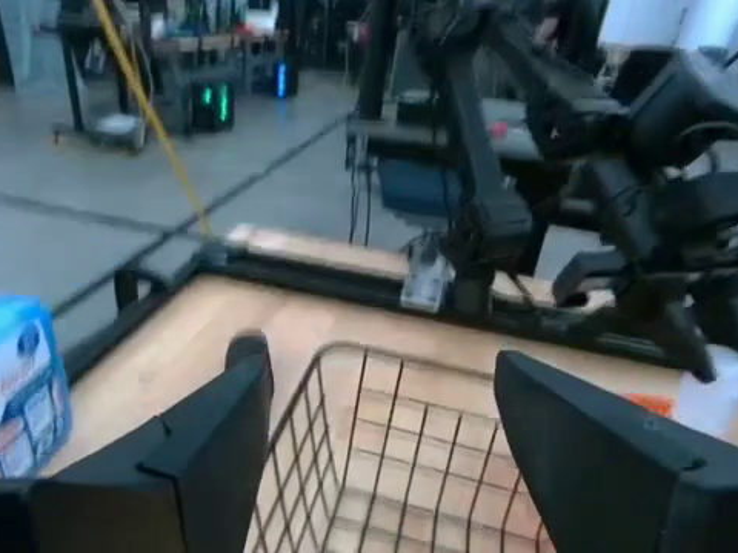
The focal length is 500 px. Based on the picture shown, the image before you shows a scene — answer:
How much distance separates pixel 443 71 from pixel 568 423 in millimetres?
601

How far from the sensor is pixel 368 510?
1.259 ft

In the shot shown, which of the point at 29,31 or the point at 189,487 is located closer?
the point at 189,487

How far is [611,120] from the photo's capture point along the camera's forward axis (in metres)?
0.420

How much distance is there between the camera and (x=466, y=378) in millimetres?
549

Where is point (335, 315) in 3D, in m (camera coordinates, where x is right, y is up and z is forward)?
(-0.043, -0.050, 0.628)

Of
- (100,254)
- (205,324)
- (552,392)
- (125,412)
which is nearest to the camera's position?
(552,392)

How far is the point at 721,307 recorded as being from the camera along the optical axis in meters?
0.375

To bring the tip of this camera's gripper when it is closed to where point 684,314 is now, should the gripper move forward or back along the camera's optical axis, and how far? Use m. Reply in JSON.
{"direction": "forward", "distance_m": 0.249}

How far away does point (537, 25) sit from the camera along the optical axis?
54.5 centimetres

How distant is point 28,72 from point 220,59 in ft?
6.715

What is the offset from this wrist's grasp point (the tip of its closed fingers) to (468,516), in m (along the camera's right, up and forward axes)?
(0.074, -0.169, 0.283)

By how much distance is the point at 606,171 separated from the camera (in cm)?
42.7

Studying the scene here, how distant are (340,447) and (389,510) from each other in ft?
0.239

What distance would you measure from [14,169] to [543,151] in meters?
3.936

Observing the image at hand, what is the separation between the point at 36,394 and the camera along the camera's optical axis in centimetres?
35.3

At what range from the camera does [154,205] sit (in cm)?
303.9

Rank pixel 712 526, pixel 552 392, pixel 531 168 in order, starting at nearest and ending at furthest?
pixel 712 526
pixel 552 392
pixel 531 168

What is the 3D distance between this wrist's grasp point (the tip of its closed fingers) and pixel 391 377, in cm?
43.6

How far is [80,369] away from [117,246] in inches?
90.86

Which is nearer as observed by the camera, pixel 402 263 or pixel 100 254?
pixel 402 263

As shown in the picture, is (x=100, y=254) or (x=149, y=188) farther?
(x=149, y=188)

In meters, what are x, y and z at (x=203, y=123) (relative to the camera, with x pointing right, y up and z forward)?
(-1.571, 1.448, 4.629)

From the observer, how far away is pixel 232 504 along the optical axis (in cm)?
7.7

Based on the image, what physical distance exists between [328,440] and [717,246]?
0.340 meters

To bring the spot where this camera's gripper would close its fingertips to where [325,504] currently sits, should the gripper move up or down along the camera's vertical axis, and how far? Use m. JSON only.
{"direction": "down", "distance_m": 0.158}

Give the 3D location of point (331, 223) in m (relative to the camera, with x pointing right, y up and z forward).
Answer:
(-0.239, 0.327, 3.082)
